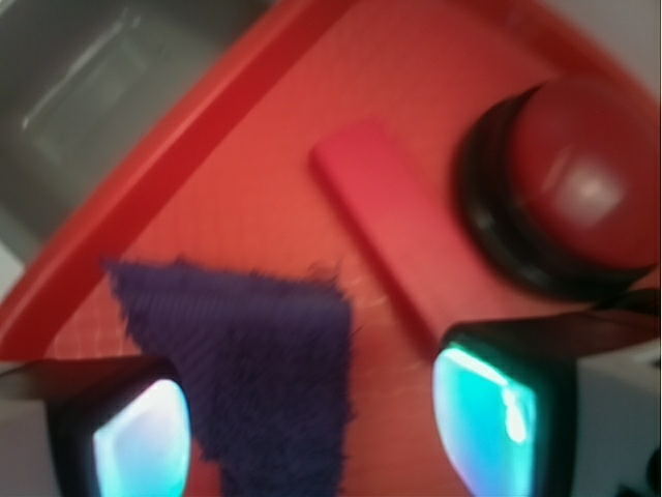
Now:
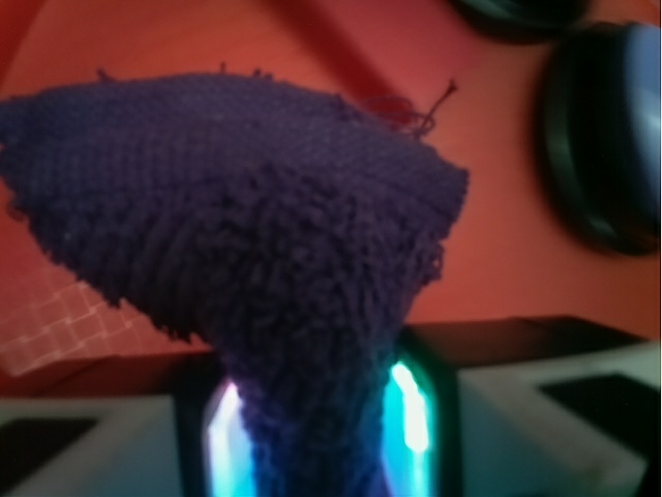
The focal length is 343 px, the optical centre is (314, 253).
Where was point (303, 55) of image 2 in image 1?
[381, 290]
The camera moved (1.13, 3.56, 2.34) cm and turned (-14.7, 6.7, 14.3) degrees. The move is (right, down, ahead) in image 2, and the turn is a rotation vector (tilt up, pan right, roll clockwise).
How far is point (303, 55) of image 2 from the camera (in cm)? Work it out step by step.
In image 1: (381, 290)
Lens distortion: small
Corrected for the turn = (381, 290) rotated by (14.7, -6.7, -14.3) degrees = (337, 190)
Disparity in y = 190 - 55 = 135 px
Pixels from centre = 190 - 253 = -63 px
Depth = (focal length × move down - pixels from centre × move ahead) / disparity = (343 × 3.56 - (-63) × 2.34) / 135 = (1221.08 - (-147.42)) / 135 = 1368.5 / 135 = 10.1 cm
